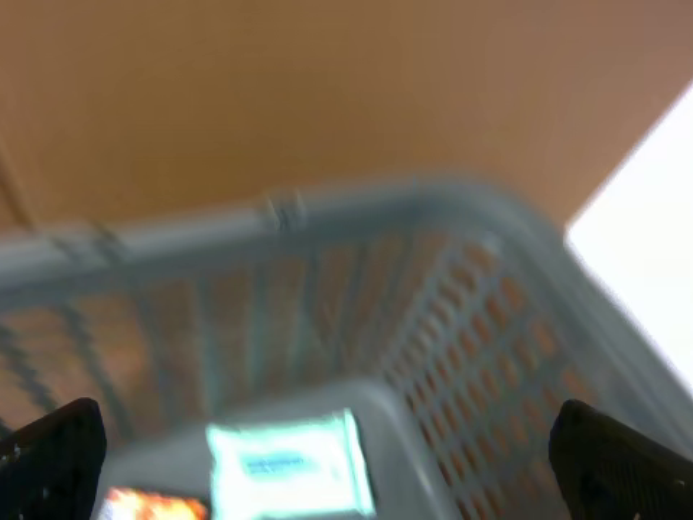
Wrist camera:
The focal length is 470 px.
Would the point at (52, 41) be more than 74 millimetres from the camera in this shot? yes
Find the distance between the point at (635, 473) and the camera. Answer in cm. 7.2 centimetres
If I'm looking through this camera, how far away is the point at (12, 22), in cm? 17.4 centimetres
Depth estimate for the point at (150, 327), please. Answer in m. 0.265 metres
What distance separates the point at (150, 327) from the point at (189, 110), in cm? 12.3 centimetres
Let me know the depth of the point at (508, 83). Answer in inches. 13.8 inches
